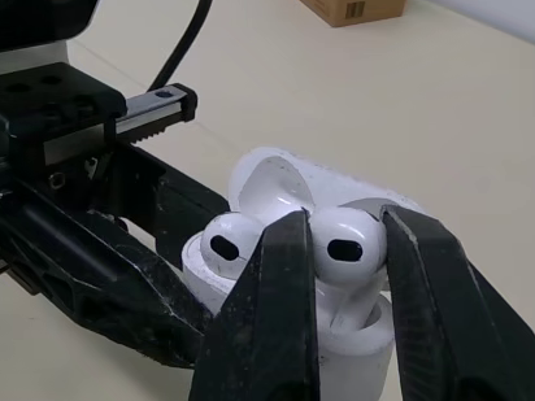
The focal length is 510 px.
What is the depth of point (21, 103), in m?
0.139
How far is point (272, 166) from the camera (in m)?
0.122
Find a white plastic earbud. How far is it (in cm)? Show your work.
Pixel: (230, 238)
Edge pixels: (212, 271), (242, 214)
Span in pixels = sqrt((242 - 212)^2 + (271 - 214)^2) = 64 px
Real span: about 1.4 cm
Depth = focal length * real span / span in pixels = 510 * 1.4 / 64 = 11.2 cm
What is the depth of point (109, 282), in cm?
11.0
